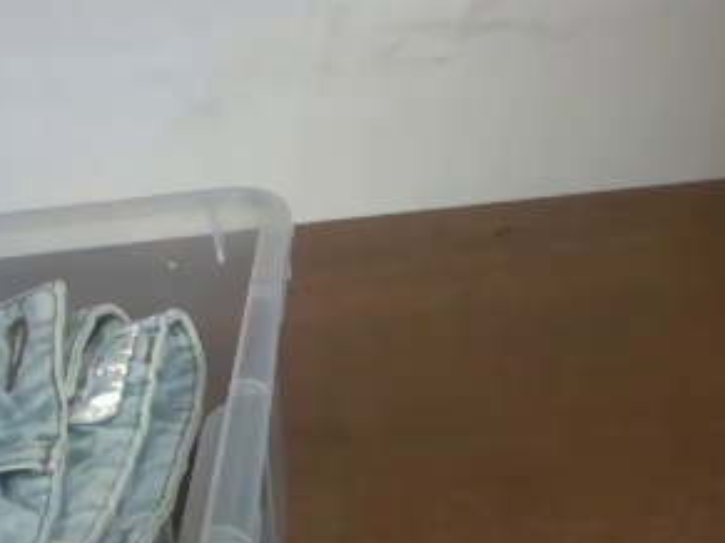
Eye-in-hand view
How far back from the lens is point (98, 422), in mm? 256
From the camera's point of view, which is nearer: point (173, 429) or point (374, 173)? point (173, 429)
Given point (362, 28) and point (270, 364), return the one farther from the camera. point (362, 28)
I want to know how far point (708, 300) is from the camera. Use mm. 483
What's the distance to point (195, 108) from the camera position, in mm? 581
